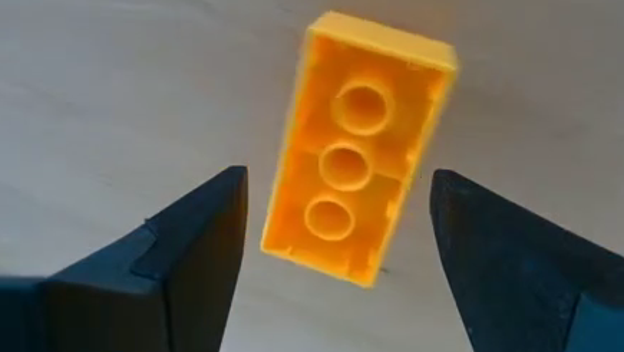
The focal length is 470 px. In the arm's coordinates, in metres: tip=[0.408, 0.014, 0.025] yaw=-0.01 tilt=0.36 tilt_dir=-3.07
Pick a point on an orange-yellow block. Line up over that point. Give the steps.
Orange-yellow block: at (356, 167)
Going straight down, the gripper lands at: (342, 189)
Gap right in the image ≈ 0.004 m
Gap up in the image ≈ 0.010 m
Image right, in the arm's axes = (cos(yaw), sin(yaw)) = (cos(-0.01), sin(-0.01)) = (1.000, -0.010)
Image up, in the arm's axes = (-sin(yaw), cos(yaw)) = (0.010, 1.000)
Move = gap right · image right + gap up · image up = 0.004 · (1.000, -0.010) + 0.010 · (0.010, 1.000) = (0.004, 0.010) m
Goal = tip + move = (0.408, 0.014) + (0.004, 0.010) = (0.412, 0.024) m
Distance to move = √(0.004² + 0.010²) = 0.011 m
Lined up before the move (within 0.02 m)? 0.011 < 0.02, so yes
